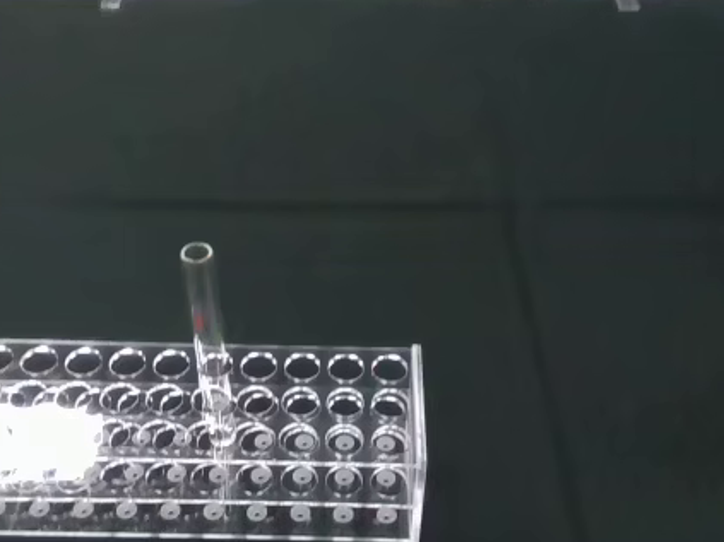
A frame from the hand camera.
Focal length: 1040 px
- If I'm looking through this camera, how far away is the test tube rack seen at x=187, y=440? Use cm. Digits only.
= 58.0
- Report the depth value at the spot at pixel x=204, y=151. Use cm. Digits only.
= 83.2
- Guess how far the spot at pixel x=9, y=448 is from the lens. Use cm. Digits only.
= 56.2
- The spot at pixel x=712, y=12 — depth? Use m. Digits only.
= 1.017
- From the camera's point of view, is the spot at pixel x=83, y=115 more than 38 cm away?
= yes
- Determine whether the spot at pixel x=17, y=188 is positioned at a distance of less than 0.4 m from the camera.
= no
